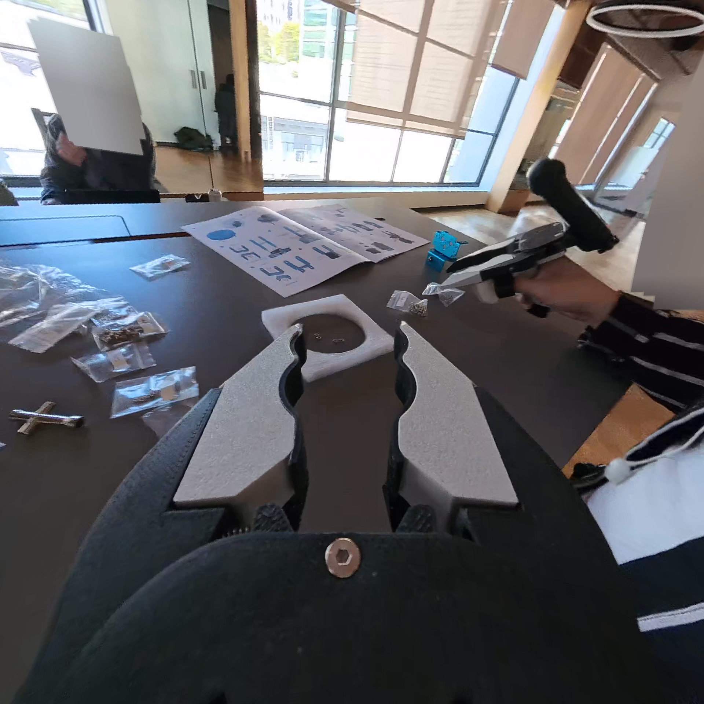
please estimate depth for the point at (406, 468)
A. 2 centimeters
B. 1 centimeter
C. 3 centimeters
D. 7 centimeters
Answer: D. 7 centimeters
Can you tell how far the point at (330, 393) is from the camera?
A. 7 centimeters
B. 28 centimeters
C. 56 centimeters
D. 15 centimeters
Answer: B. 28 centimeters
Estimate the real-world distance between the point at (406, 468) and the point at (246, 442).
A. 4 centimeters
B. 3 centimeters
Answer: A. 4 centimeters
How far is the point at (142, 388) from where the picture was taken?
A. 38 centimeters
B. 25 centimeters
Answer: B. 25 centimeters
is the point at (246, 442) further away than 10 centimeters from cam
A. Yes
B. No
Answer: B. No
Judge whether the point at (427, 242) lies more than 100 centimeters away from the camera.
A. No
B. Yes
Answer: A. No
